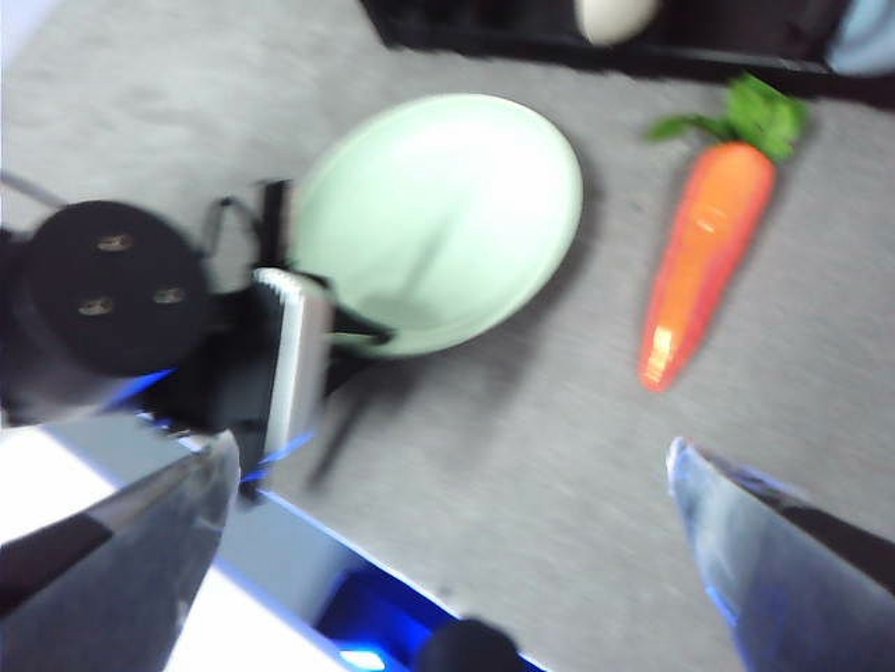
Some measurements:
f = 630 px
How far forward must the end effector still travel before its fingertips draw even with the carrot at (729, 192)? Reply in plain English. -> The forward offset of the carrot at (729, 192) from the gripper's fingertips along the approach axis is 22.4 cm.
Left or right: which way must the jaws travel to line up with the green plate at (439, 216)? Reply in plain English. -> To reach the green plate at (439, 216), the hand has to go left.
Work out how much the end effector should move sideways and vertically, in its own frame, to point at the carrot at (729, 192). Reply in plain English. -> The sideways and vertical offset from the gripper's axis to the carrot at (729, 192) is 14.4 cm right and 2.1 cm up.
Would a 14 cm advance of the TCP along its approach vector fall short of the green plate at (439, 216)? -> Yes
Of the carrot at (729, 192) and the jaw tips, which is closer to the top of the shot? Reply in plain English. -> The carrot at (729, 192) is nearer the top of the shot than the jaw tips.
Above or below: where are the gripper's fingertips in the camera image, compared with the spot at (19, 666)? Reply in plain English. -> The gripper's fingertips appear above the spot at (19, 666) in the camera image.
